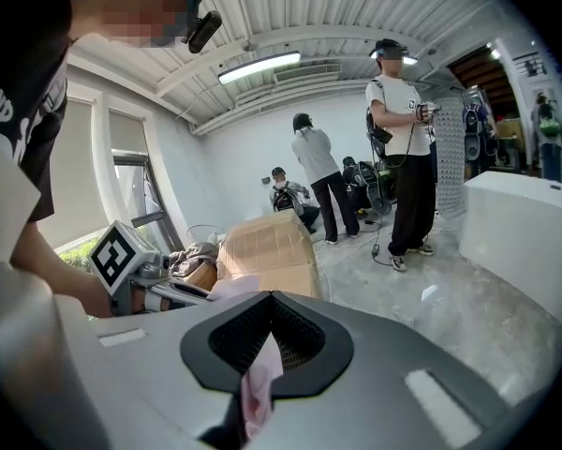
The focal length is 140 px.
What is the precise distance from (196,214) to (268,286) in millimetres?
1847

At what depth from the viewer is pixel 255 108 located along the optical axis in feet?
7.039

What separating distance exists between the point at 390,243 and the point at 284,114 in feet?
9.564

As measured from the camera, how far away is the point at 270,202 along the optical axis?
2.967m

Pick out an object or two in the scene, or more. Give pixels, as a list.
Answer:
- small pink scrap [259,382]

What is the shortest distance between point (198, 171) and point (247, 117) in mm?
1476

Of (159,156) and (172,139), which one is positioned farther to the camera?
(172,139)

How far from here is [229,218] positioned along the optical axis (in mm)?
2986

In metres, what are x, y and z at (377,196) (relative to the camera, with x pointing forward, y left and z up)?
(1.573, -1.203, 0.353)

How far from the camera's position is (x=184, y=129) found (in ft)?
6.546

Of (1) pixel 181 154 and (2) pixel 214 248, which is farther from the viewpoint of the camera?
(1) pixel 181 154

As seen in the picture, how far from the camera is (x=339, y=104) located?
2333mm

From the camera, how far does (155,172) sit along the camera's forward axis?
4.713 ft

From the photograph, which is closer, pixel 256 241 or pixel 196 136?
pixel 256 241

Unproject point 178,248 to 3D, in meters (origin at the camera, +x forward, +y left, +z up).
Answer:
(1.735, 1.465, -0.348)

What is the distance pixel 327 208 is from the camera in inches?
58.95

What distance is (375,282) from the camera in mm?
912

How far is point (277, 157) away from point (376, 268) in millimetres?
2554
